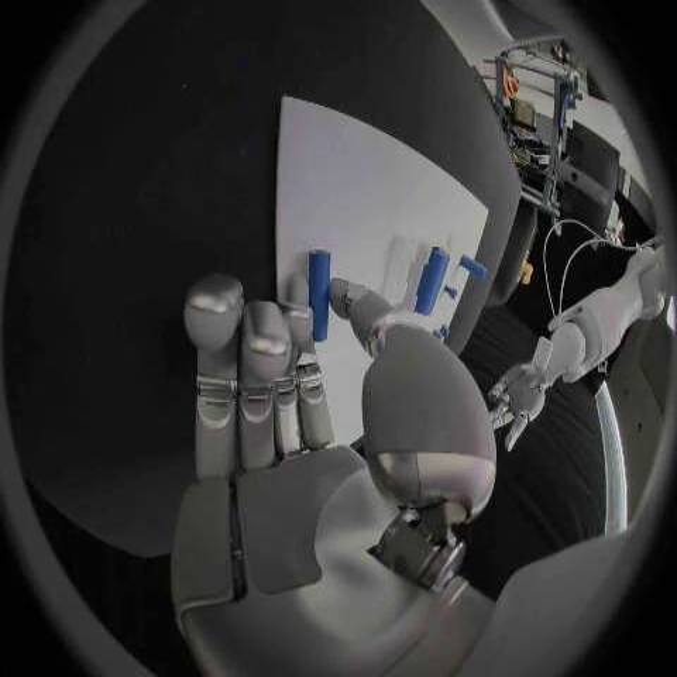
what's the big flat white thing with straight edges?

a white board or sheet

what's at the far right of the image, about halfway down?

another robot arm and hand

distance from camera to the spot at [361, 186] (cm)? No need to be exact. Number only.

12

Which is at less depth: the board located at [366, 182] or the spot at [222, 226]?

spot at [222, 226]

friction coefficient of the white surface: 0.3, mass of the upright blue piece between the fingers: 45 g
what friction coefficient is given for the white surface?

The white surface's friction coefficient is 0.3.

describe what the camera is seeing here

A grey robot hand reaches over a white sheet on a dark table with several blue cylindrical pieces on it, and another robot arm and some equipment are off to the right.

